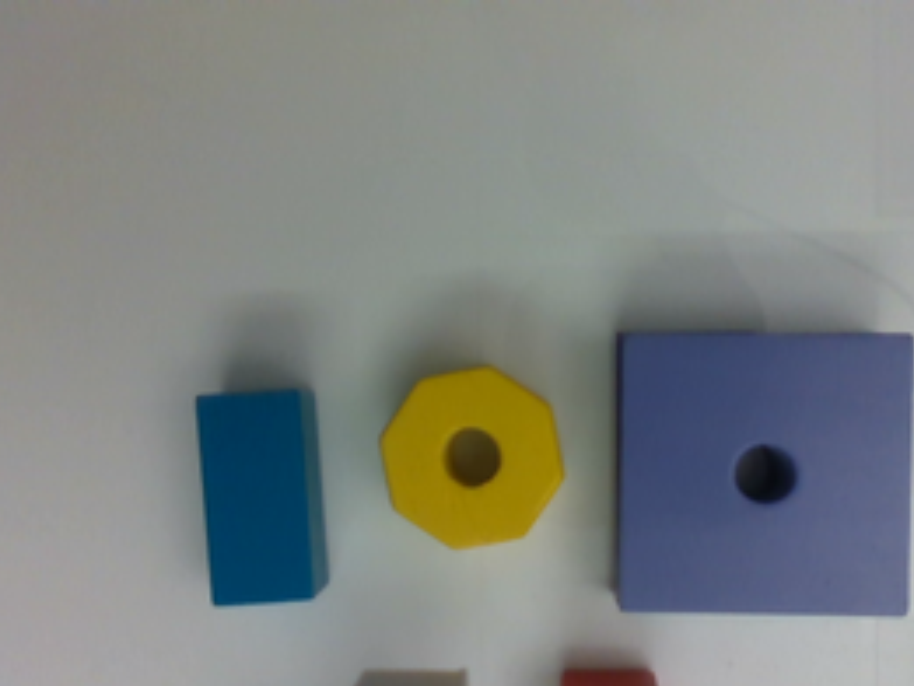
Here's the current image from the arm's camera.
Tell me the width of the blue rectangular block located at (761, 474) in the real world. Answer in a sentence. The blue rectangular block located at (761, 474) has a width of 7.9 centimetres.
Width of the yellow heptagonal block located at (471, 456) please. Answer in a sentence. The breadth of the yellow heptagonal block located at (471, 456) is about 4.9 centimetres.
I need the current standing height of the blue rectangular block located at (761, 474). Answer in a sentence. The blue rectangular block located at (761, 474) rises 2.9 centimetres from the table.
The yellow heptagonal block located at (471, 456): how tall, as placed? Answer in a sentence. In this pose, the height of the yellow heptagonal block located at (471, 456) is 2.9 centimetres.
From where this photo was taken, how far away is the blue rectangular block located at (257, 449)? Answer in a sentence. The depth of the blue rectangular block located at (257, 449) is 30.2 centimetres.
